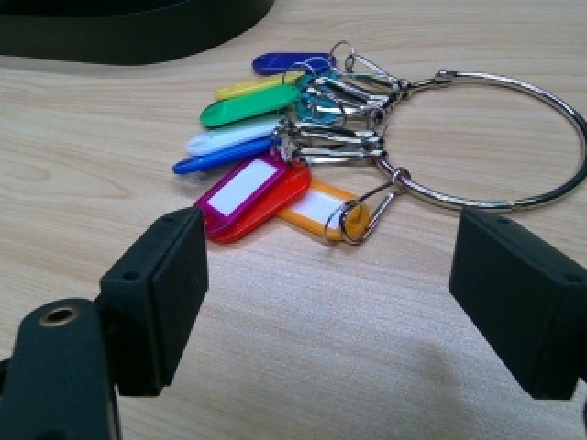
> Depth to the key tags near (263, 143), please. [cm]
16.7 cm
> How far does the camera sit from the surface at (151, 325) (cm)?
7.0 cm
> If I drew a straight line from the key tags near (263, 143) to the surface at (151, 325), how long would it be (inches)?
4.3 in
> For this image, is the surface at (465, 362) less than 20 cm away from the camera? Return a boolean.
true
